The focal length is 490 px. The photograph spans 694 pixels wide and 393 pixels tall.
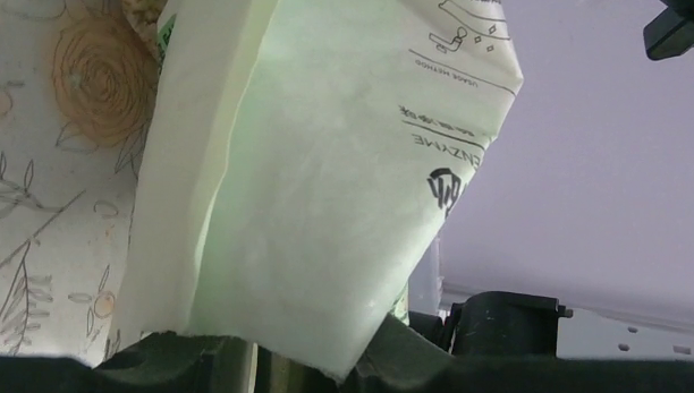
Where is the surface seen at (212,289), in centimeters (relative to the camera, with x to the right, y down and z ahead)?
(-2.5, 1.7, 8.6)

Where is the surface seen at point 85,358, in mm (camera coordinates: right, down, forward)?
(-88, 55, 154)

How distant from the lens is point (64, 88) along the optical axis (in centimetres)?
13.9

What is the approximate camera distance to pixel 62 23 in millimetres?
137

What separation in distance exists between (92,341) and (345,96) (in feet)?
0.411

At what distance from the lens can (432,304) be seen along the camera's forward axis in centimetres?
63.2

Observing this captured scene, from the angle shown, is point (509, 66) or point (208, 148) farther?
point (509, 66)

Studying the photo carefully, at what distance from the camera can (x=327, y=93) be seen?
97 millimetres

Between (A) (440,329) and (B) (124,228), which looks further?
(A) (440,329)

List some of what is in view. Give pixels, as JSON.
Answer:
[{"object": "green film", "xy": [312, 177]}]

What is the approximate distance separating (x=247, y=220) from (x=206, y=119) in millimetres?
21

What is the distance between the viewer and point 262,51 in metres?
0.094

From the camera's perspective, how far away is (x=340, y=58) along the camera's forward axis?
0.327 ft

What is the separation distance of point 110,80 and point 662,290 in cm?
68.6

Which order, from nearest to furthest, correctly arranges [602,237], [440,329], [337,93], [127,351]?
[127,351]
[337,93]
[440,329]
[602,237]

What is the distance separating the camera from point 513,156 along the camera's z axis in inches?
23.70

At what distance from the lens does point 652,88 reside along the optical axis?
20.09 inches

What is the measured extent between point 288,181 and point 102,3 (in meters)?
0.108
